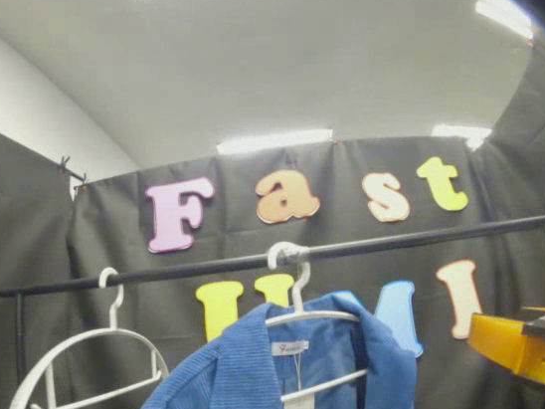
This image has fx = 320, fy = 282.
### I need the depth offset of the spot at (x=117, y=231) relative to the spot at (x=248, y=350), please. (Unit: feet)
3.3

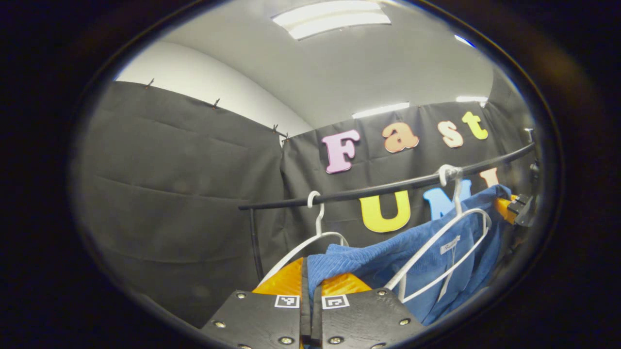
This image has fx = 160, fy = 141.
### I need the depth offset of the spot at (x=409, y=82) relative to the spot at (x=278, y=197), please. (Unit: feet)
1.8

